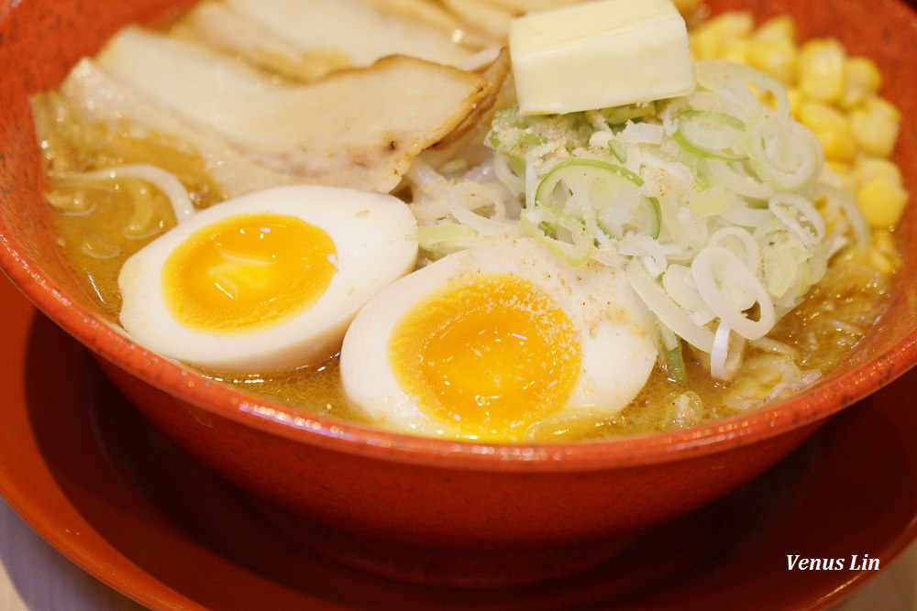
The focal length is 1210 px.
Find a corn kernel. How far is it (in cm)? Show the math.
Position in the image: (822, 70)
Edge pixels: (822, 38), (822, 101)
Size in pixels = 101 - 38 = 63 px
True size ≈ 1.4 cm
Depth = focal length · true size / size in pixels = 1210 · 1.4 / 63 = 26.9 cm
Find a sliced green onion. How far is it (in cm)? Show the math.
Position in the image: (602, 196)
Edge pixels: (546, 175), (661, 219)
Size in pixels = √((661 - 546)² + (219 - 175)²) = 123 px
True size ≈ 2.1 cm
Depth = focal length · true size / size in pixels = 1210 · 2.1 / 123 = 20.7 cm
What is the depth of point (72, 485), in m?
0.197
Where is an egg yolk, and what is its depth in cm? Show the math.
Position in the image: (486, 354)
Edge pixels: (389, 345), (580, 362)
Size in pixels = √((580 - 389)² + (362 - 345)²) = 192 px
True size ≈ 3.1 cm
Depth = focal length · true size / size in pixels = 1210 · 3.1 / 192 = 19.5 cm
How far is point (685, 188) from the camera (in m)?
0.212
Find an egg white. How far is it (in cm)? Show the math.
Position in the image: (527, 260)
Edge pixels: (343, 351), (646, 318)
Size in pixels = √((646 - 343)² + (351 - 318)²) = 305 px
True size ≈ 5.0 cm
Depth = focal length · true size / size in pixels = 1210 · 5.0 / 305 = 19.8 cm
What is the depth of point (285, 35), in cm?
27.0
